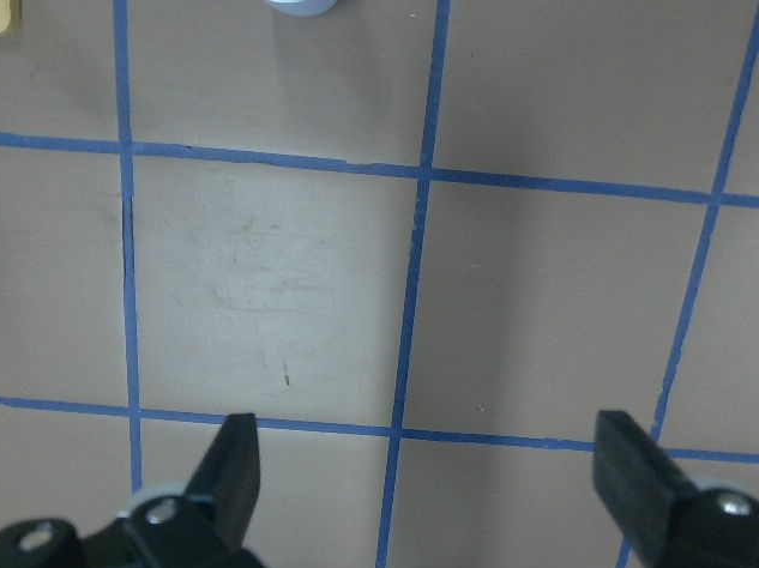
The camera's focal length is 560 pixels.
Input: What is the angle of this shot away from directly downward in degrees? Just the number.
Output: 16
